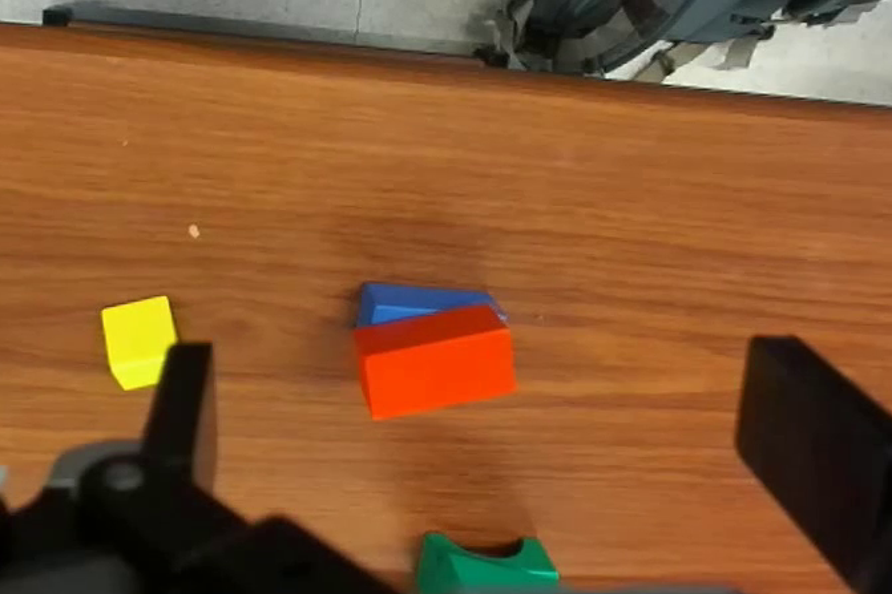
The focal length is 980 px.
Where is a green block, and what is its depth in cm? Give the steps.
Position in the image: (457, 573)
Edge pixels: (418, 566), (553, 566)
Size in pixels = 553 - 418 = 135 px
True size ≈ 6.7 cm
Depth = focal length * true size / size in pixels = 980 * 6.7 / 135 = 48.6 cm
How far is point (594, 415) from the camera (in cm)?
48.2
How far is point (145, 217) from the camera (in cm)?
42.2
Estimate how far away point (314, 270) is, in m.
0.44
